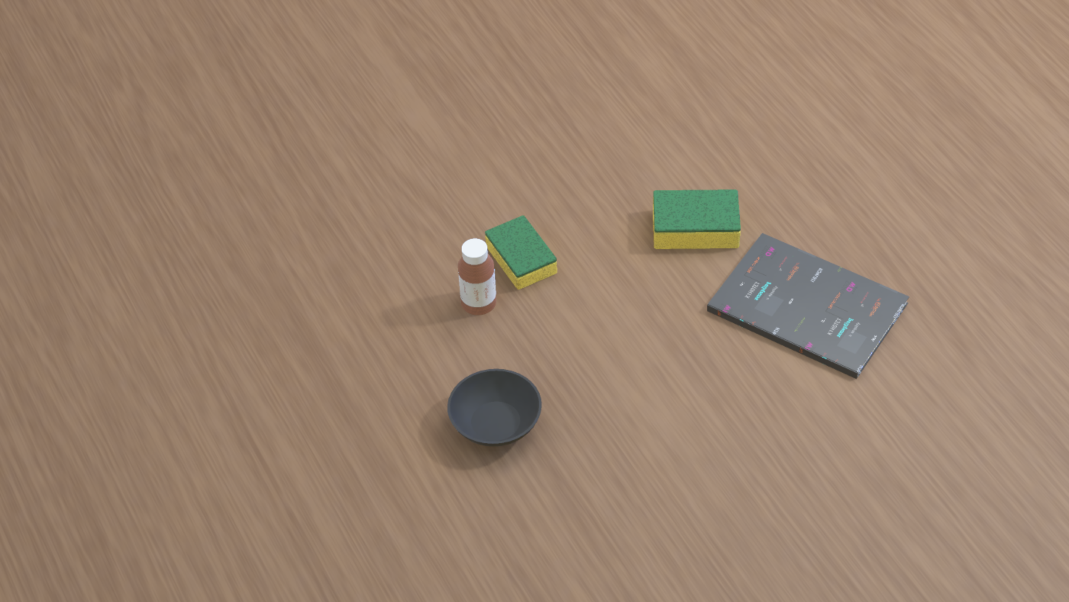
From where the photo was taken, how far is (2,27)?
275.1 cm

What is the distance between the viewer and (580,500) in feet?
7.199

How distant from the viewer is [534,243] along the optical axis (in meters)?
2.413

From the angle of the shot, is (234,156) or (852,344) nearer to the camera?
(852,344)

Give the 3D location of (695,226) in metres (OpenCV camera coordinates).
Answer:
(0.198, -0.092, 2.413)

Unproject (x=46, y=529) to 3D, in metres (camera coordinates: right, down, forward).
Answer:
(-0.546, 0.256, 2.190)

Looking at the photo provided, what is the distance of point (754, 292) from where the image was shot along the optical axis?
2372 mm

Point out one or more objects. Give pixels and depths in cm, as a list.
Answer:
- sponge [521,252]: 240.4 cm

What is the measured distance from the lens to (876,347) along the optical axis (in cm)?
232.5

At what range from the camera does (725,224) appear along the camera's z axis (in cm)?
241.3

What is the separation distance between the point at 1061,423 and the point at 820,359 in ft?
0.932

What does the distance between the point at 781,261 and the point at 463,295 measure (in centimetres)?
39.4

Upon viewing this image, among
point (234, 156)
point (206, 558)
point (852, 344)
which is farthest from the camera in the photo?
point (234, 156)

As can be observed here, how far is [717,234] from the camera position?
2.415 meters

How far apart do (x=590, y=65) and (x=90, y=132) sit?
0.677m

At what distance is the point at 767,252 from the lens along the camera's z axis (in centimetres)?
241.4

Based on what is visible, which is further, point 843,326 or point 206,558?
point 843,326

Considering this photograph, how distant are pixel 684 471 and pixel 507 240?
0.393 meters
